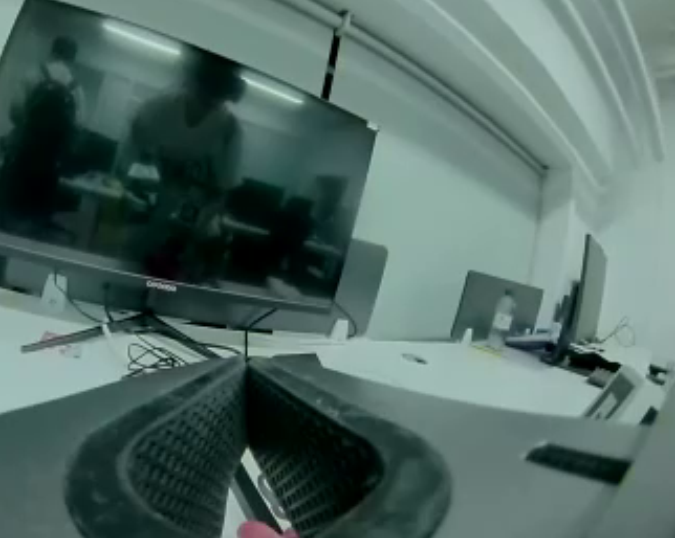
1. camera to point [458, 168] distance pls
Approximately 1.40 m.
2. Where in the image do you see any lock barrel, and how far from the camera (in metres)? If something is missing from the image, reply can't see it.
can't see it
